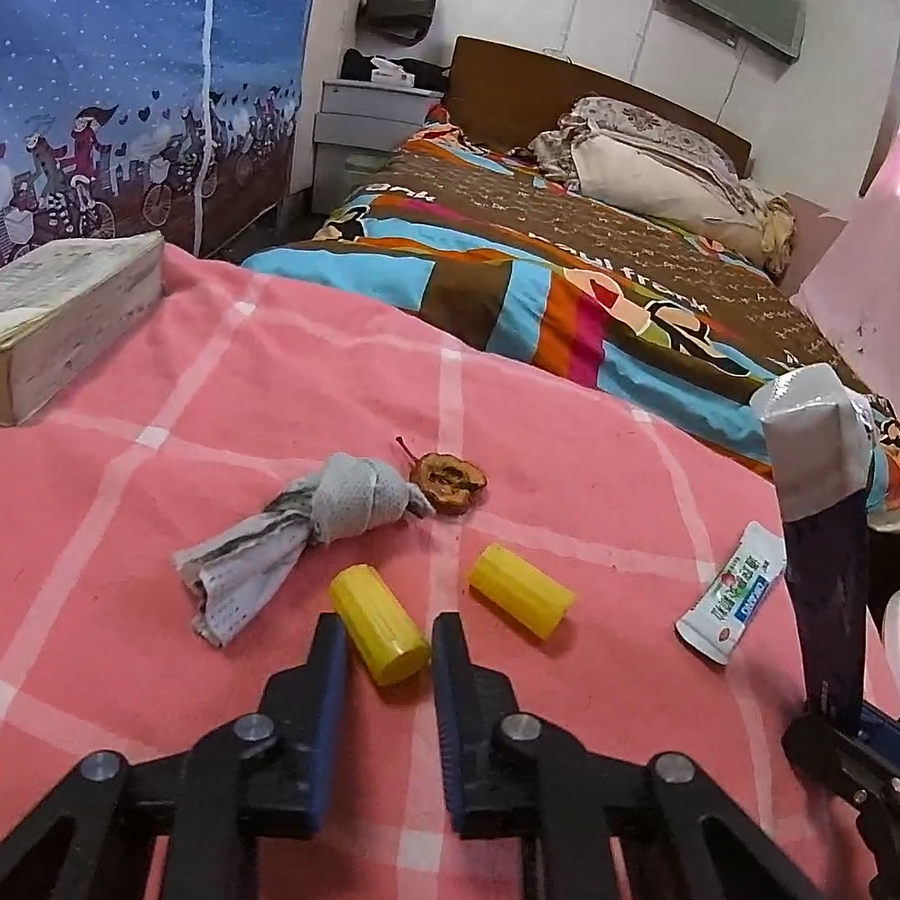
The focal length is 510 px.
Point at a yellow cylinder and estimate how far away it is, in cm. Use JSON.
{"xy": [380, 635], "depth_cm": 11.6}
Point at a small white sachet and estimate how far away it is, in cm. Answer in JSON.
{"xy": [735, 592], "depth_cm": 15.2}
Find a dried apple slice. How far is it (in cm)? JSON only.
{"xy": [448, 481], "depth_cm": 16.5}
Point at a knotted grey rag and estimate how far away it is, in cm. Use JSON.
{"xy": [296, 527], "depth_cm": 12.9}
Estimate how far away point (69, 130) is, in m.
0.471
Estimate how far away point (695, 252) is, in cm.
117.8
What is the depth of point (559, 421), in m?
0.208
